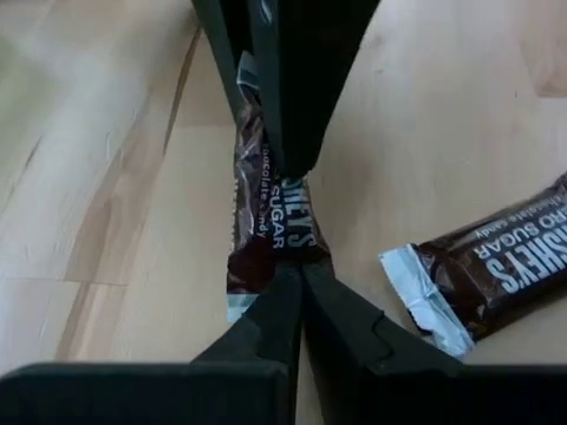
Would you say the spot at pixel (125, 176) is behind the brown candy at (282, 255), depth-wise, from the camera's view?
Yes.
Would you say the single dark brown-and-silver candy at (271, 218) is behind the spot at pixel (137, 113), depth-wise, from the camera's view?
No.
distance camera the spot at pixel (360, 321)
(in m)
Along the camera's viewing axis, the spot at pixel (360, 321) is 0.072 m out.
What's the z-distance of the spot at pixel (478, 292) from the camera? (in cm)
The camera is separated from the spot at pixel (478, 292) by 9.9 cm.
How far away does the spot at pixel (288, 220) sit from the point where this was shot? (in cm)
Looking through the camera, the spot at pixel (288, 220) is about 10.9 cm away.
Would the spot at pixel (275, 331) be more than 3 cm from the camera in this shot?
Yes.
